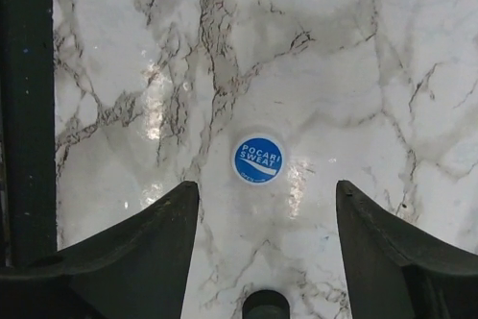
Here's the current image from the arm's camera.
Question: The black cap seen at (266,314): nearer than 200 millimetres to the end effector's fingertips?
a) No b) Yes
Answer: b) Yes

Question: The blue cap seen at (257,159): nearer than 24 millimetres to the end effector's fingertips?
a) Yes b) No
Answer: b) No

